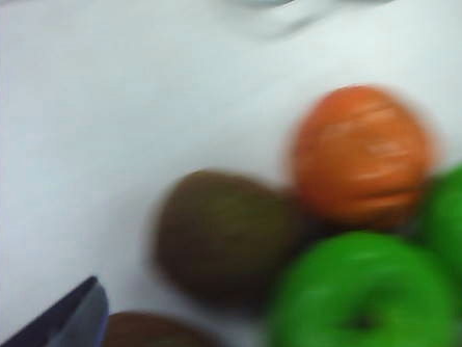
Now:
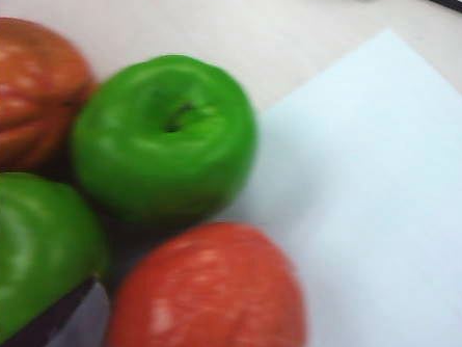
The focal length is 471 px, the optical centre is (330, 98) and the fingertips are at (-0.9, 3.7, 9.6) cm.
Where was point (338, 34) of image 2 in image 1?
out of view
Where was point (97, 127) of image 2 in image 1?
[460, 209]
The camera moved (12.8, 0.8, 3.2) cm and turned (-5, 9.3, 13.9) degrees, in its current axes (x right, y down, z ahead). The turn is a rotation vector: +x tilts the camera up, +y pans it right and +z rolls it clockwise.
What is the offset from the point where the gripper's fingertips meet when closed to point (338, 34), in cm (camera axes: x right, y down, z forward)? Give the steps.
Match in image 1: out of view, so can't triangulate
Depth ≈ 31.9 cm
Right of the camera = (x − centre x) × depth ÷ focal length = (338 − 330) × 31.9 ÷ 471 = 0.5 cm
Down from the camera = (y − centre y) × depth ÷ focal length = (34 − 98) × 31.9 ÷ 471 = -4.3 cm
From the fingertips = (right, down, depth) − fingertips = (0.5, -4.3, 31.9) − (-0.9, 3.7, 9.6) = (1.4, -8.0, 22.3) cm
Would the fingertips close on that exact spot? no
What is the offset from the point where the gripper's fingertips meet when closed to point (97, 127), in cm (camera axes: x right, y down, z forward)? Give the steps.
Match in image 1: (460, 209)
Lens distortion: small
Corrected for the turn = (460, 209) rotated by (5, -9.3, -13.9) degrees = (397, 140)
Parallax in x = 397 − 97 = 300 px
Pixels from centre = 397 − 330 = 67 px
Depth = (focal length × move right − pixels from centre × move ahead) ÷ parallax = (471 × 12.8 − 67 × 3.2) ÷ 300 = (6028.8 − 214.4) ÷ 300 = 5814.4 ÷ 300 = 19.4 cm
Right of the camera = (x − centre x) × depth ÷ focal length = (97 − 330) × 19.4 ÷ 471 = -9.6 cm
Down from the camera = (y − centre y) × depth ÷ focal length = (127 − 98) × 19.4 ÷ 471 = 1.2 cm
From the fingertips = (right, down, depth) − fingertips = (-9.6, 1.2, 19.4) − (-0.9, 3.7, 9.6) = (-8.7, -2.5, 9.8) cm
Would the fingertips close on that exact spot? no
